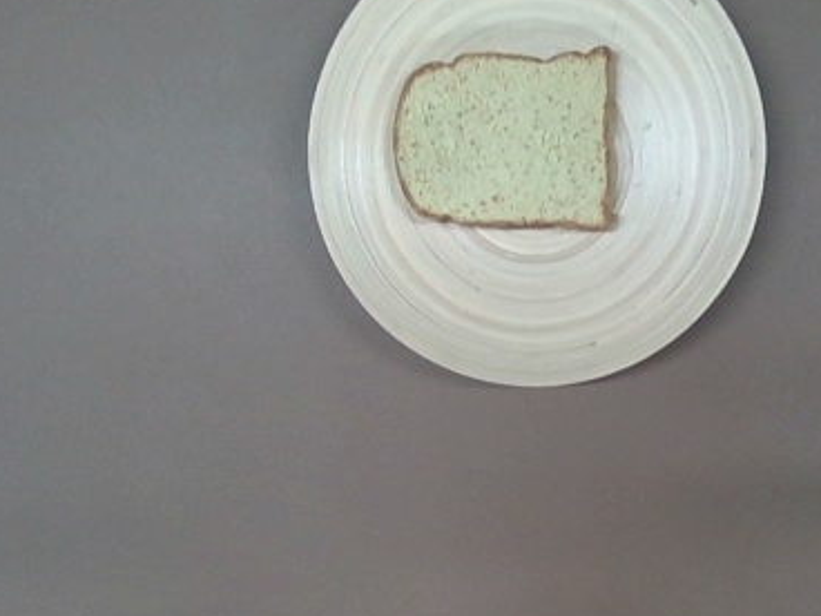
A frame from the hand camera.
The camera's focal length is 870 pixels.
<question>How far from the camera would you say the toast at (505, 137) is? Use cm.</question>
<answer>The toast at (505, 137) sits about 57.5 cm away.</answer>
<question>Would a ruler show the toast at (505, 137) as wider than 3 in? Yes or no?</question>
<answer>Yes</answer>
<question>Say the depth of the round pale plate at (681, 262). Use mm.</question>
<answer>Its depth is about 590 mm.</answer>
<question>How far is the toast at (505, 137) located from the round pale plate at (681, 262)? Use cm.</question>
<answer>Close to 14.5 cm.</answer>
